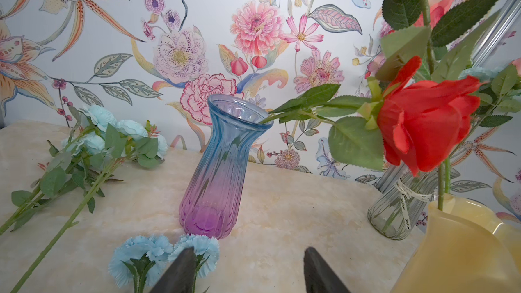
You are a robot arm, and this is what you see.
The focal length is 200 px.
the red rose at pixel x=426, y=111 lateral offset from jaws (inches):
right by 4.5
the yellow vase lateral offset from jaws (inches):
right by 7.8
the blue flower at pixel x=207, y=245 lateral offset from jaws (inches):
left by 2.4
remaining gripper advance to the red rose at pixel x=426, y=111 (inches):
2.4
end effector to the yellow vase axial (inches):
1.8
the blue flower at pixel x=207, y=245 distance from viewpoint (inches):
10.9
the red rose at pixel x=426, y=111 vertical offset from gripper line, end-effector frame (inches):
up by 2.0
